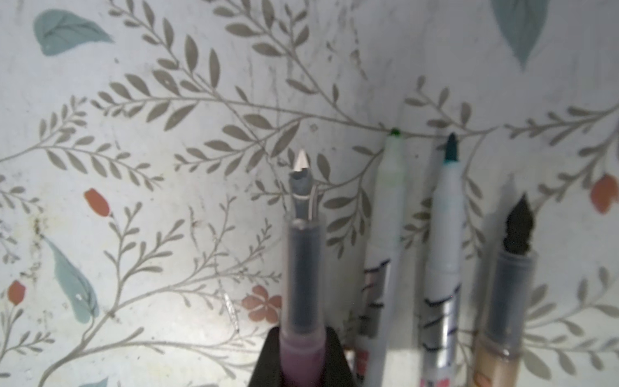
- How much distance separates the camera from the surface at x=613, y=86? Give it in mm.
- Somewhere near 74mm.
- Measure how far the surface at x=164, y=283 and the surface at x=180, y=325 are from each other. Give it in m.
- roughly 0.016m
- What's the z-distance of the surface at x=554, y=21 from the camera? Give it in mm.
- Estimated at 71mm.
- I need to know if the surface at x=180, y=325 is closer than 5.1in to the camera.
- yep
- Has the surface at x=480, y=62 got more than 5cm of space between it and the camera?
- yep
